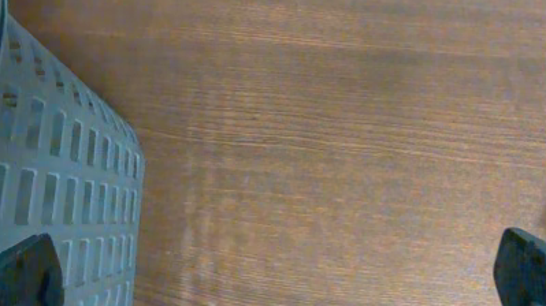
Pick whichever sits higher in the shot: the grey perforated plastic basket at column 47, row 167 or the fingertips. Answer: the grey perforated plastic basket at column 47, row 167
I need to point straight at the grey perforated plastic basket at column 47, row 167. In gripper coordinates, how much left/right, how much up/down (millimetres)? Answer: left 128 / down 68
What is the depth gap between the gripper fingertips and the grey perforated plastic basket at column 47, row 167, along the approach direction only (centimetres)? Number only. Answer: 13.1
